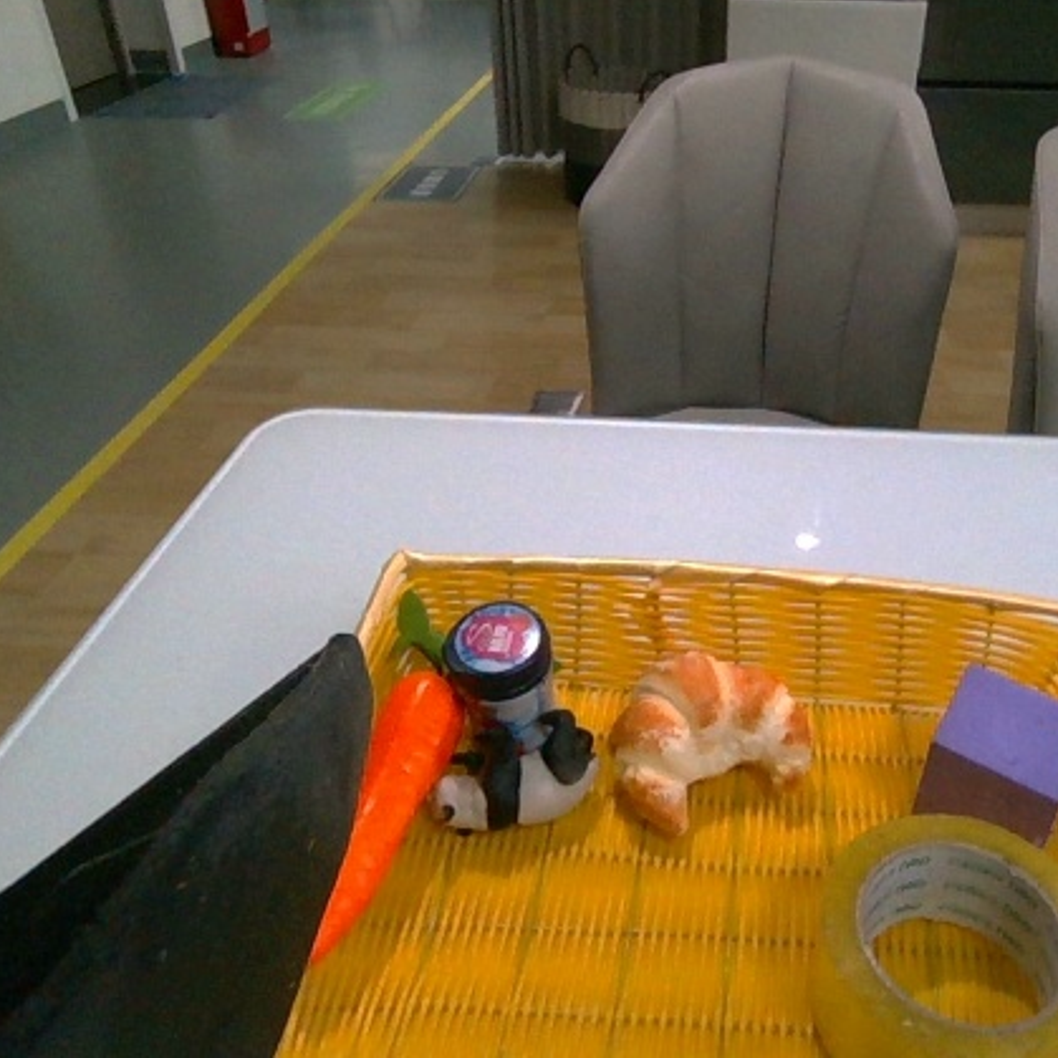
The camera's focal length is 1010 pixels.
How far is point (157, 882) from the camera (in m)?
0.067
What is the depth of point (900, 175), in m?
1.009
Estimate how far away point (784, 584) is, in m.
0.532
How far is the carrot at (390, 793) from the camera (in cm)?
41.7
